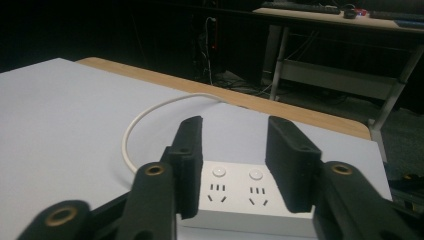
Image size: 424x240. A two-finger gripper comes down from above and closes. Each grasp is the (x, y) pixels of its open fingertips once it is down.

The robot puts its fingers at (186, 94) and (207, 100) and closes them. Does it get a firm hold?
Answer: No

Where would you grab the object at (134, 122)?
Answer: [[159, 113], [172, 117]]

